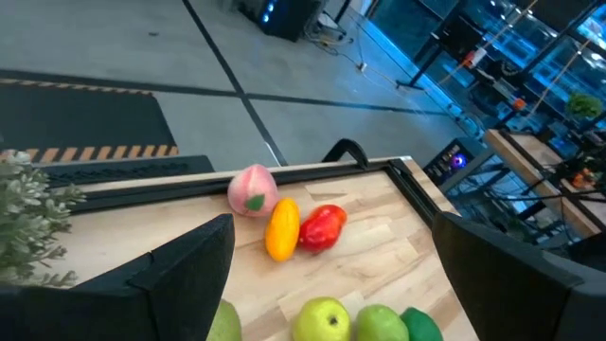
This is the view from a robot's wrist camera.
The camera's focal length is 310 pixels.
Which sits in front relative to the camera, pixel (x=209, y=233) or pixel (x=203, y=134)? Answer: pixel (x=209, y=233)
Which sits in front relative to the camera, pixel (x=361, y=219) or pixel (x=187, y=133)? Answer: pixel (x=361, y=219)
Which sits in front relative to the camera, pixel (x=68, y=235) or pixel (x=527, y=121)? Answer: pixel (x=68, y=235)
